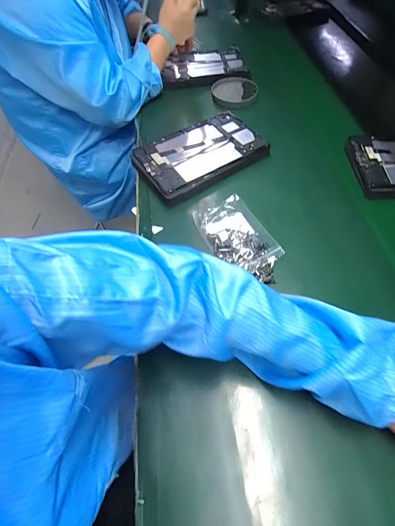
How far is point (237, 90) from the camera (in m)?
0.768
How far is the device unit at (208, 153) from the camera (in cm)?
62.5
